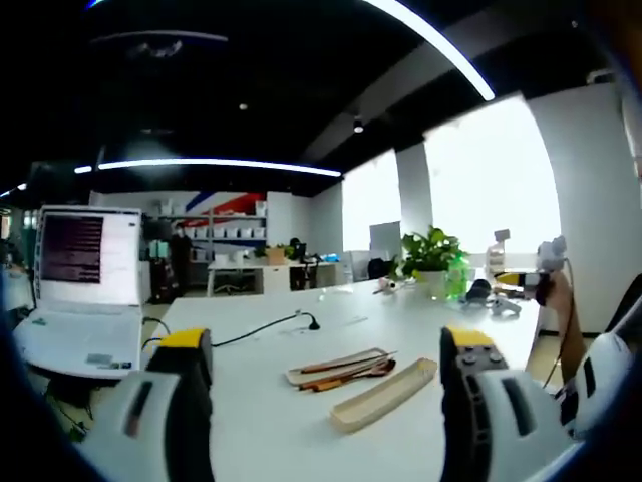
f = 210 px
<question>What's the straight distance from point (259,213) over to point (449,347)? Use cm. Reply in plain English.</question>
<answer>Close to 535.0 cm.</answer>
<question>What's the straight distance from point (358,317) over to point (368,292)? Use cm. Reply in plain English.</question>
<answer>Close to 41.9 cm.</answer>
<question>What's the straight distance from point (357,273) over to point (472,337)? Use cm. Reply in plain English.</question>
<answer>Close to 194.0 cm.</answer>
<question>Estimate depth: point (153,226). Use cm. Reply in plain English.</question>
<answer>Depth: 282.7 cm.</answer>
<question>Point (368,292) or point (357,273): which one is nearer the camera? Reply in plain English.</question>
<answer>Going with point (368,292).</answer>
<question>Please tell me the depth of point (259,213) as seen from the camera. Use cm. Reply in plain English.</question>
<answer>Estimated at 508.2 cm.</answer>
